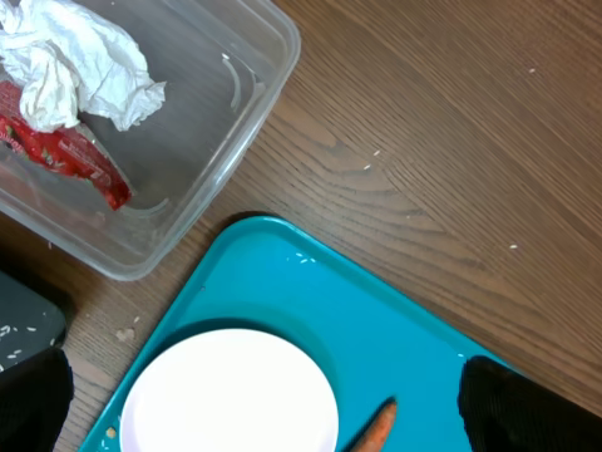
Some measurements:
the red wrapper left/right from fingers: left 6.0 inches
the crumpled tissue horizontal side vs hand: left
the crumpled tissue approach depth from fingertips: 9.0 inches
